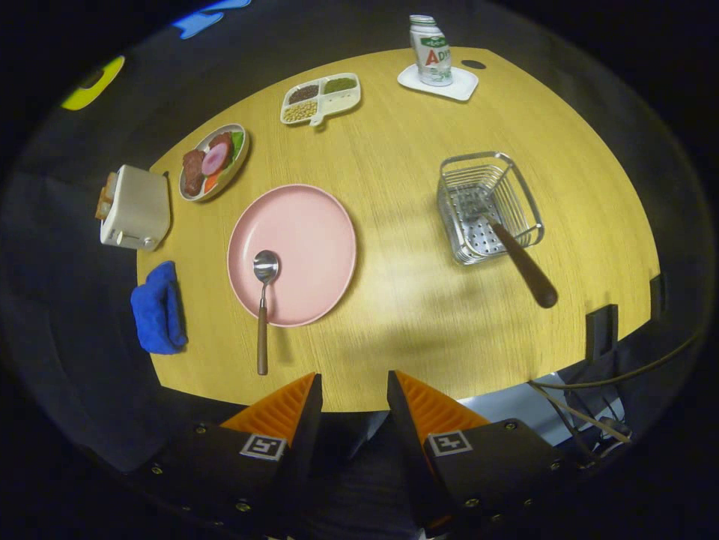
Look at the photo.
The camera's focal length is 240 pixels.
Can you tell how far the wooden-handled steel spoon near (263, 300) is from the camera?
=> 28.8 cm
What distance separates the round yellow wooden table near (409, 300) from the wooden-handled steel spoon near (263, 300)?
=> 18.0 cm
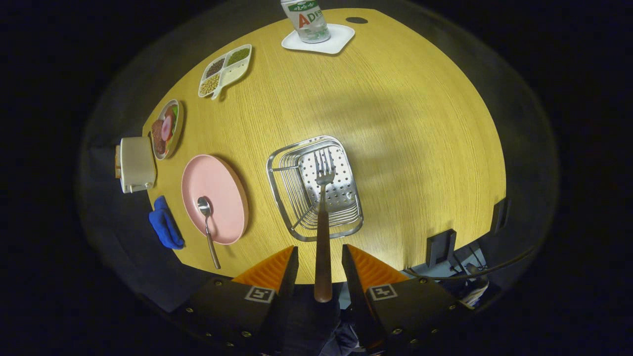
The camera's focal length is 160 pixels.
Can you tell how far the pink plate near (217, 185) is from the camera?
=> 26.3 cm
What distance separates the pink plate near (217, 185) from the spoon near (207, 225)?
=> 11.7 cm
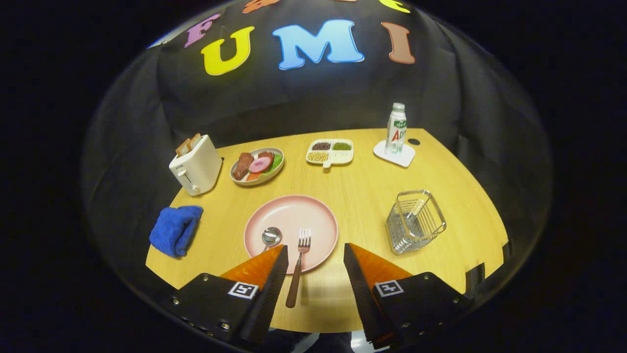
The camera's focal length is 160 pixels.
Can you tell how far the fork near (299, 264) is from the camera?
=> 23.0 cm
What distance separates the fork near (299, 264) from the spoon near (270, 237)?
=> 9.0 cm
